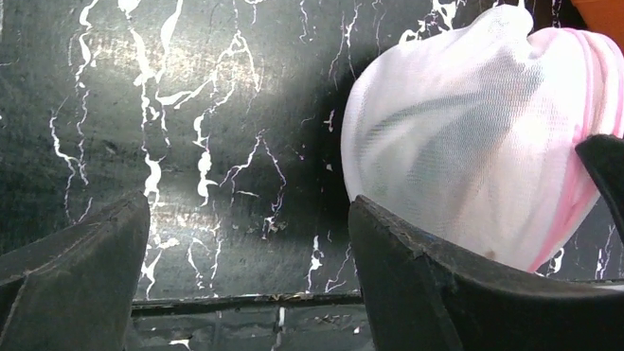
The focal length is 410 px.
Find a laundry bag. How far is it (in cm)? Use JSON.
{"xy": [477, 102], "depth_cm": 20.5}
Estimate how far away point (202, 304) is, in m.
0.277
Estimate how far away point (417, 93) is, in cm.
23.2
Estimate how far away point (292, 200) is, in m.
0.297
